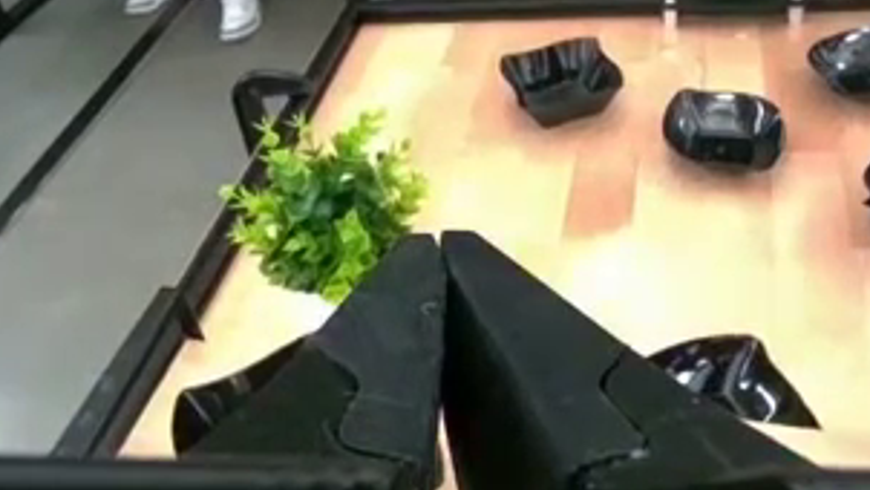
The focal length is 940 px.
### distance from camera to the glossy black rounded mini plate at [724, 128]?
671 millimetres.

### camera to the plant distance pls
547 millimetres.

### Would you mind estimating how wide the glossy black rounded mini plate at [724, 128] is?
55 millimetres.

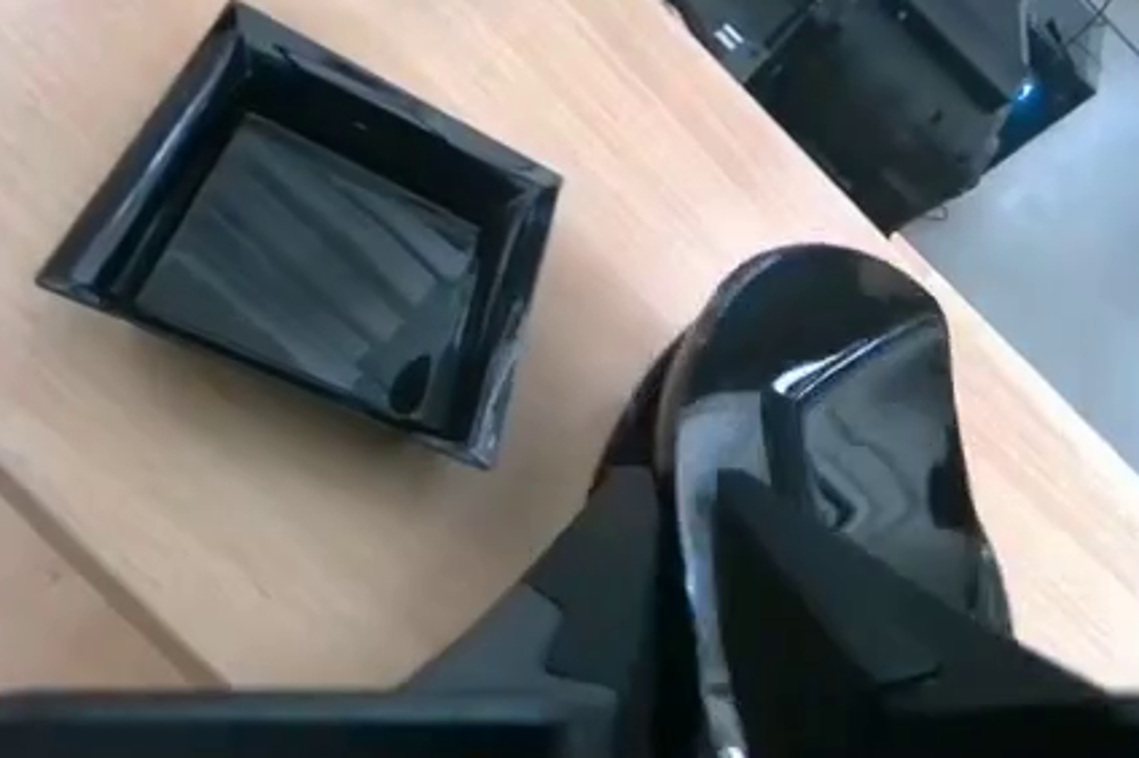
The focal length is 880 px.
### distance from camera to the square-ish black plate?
139 millimetres.

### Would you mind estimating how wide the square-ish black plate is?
61 millimetres.

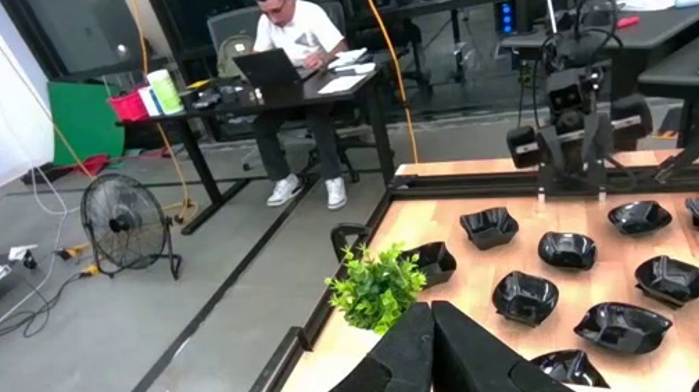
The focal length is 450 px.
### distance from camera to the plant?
546 millimetres.

